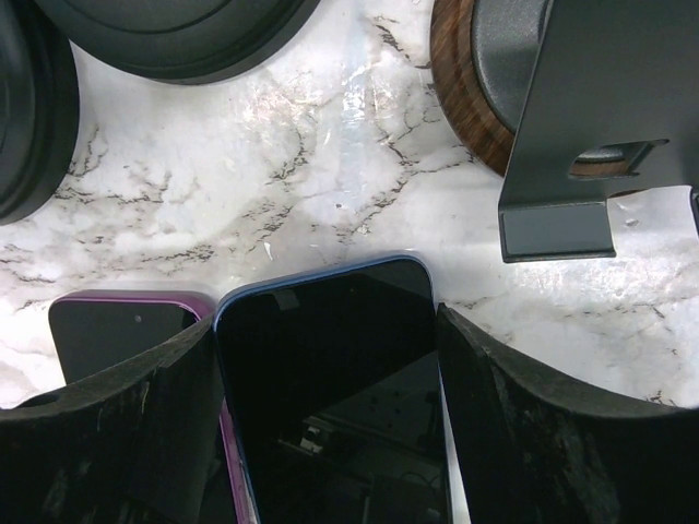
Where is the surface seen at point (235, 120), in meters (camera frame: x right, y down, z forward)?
(-0.040, -0.049, 0.147)

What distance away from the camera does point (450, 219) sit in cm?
14.3

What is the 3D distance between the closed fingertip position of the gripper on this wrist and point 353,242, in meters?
0.028

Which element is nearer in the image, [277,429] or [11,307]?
[277,429]

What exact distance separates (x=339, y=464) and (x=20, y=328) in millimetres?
156

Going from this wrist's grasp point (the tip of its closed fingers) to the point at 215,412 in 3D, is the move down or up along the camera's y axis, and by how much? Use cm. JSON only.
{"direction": "down", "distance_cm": 2.6}

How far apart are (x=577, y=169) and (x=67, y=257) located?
0.186m

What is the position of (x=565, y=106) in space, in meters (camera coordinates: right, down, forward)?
(0.034, -0.025, 0.068)

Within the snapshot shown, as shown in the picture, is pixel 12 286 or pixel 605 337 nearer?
pixel 605 337

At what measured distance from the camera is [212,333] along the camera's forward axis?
0.130 meters

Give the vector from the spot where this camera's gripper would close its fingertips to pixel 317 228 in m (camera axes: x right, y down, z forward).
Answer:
(-0.006, -0.032, 0.003)

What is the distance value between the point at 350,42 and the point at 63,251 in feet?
0.459

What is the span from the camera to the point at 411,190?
5.61 inches

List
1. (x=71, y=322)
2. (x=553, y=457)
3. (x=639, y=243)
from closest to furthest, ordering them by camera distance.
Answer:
(x=553, y=457) → (x=639, y=243) → (x=71, y=322)

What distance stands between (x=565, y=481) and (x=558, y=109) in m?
0.057

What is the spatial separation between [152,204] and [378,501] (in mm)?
136

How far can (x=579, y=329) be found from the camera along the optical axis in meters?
0.144

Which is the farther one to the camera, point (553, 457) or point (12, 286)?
point (12, 286)

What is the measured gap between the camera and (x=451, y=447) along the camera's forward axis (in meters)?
0.159

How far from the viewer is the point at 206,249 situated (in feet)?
0.531

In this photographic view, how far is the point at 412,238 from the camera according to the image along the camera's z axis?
0.147 meters

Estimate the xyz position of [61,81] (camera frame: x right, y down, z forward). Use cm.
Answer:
(-10.2, -6.4, 14.8)

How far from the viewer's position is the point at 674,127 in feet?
0.241

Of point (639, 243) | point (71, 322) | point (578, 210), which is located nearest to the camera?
point (578, 210)

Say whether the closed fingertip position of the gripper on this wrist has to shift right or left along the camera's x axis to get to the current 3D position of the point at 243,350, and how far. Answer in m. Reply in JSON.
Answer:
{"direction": "left", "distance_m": 0.027}

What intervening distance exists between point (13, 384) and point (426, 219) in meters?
0.205

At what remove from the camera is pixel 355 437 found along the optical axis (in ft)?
0.472
